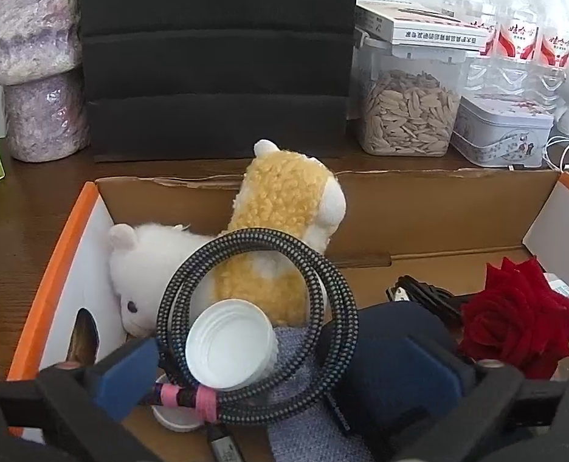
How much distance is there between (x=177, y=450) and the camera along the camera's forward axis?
18.8 cm

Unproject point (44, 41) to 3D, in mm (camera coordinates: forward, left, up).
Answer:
(356, 224, 177)

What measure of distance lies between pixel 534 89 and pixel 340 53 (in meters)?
0.290

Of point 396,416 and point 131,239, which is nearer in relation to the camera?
point 396,416

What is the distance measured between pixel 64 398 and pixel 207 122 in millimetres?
372

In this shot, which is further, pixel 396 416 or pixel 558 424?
pixel 396 416

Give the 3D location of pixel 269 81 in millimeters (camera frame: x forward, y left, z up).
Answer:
(410, 14, 140)

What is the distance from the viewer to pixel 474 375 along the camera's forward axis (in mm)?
99

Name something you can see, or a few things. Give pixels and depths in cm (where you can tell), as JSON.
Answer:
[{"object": "coiled cable", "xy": [259, 310]}, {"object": "white cap", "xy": [228, 340], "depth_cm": 19.3}, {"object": "black bag", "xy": [222, 6], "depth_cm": 36.9}]

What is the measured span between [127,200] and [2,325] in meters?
0.117

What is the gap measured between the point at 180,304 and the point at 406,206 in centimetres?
16.3

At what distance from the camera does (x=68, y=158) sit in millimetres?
437

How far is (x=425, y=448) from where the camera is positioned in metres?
0.066

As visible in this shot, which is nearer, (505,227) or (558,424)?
(558,424)

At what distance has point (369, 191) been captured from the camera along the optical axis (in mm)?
281

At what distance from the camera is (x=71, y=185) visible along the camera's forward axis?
392 mm

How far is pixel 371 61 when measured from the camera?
1.324 ft

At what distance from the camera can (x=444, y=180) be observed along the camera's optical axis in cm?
28.4
